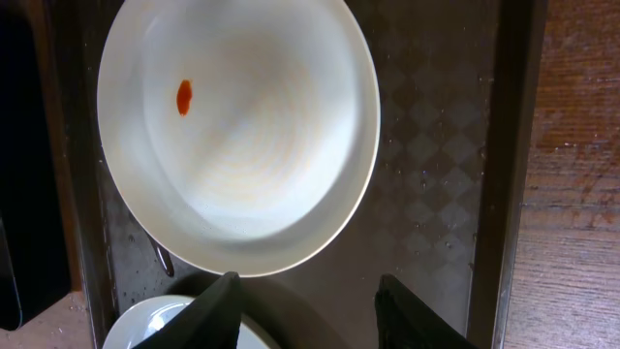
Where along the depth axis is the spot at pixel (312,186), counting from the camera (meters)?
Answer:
Looks like 0.192 m.
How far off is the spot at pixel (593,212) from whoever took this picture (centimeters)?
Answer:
Maybe 14.9 cm.
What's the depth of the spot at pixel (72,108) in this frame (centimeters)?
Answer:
Around 24.8 cm.
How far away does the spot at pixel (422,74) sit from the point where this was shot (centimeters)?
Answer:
16.3 cm or so.
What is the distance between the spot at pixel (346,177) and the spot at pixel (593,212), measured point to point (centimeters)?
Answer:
I get 12.0 cm.
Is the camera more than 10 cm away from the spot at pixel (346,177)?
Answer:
Yes
